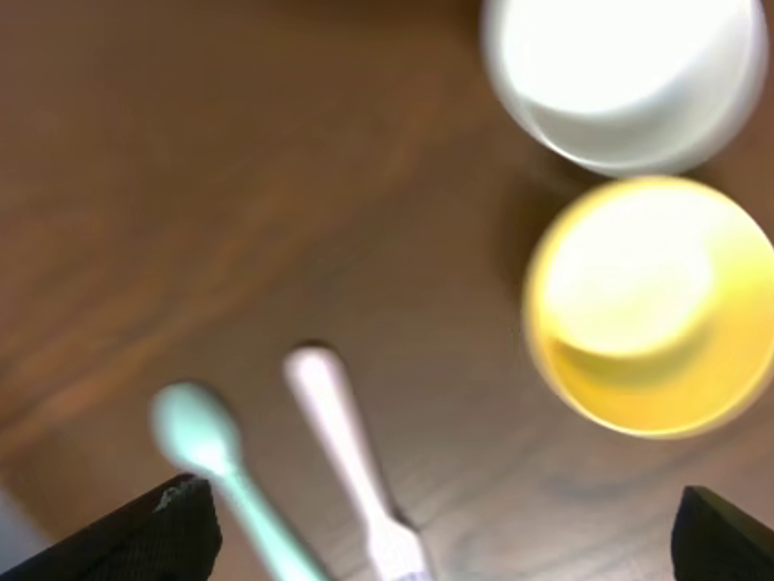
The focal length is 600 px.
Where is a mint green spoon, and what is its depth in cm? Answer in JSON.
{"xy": [197, 442], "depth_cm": 32.0}
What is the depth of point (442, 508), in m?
0.330
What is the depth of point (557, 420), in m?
0.325
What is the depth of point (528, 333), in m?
0.321
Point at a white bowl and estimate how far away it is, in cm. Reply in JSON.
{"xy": [627, 63], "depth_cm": 30.7}
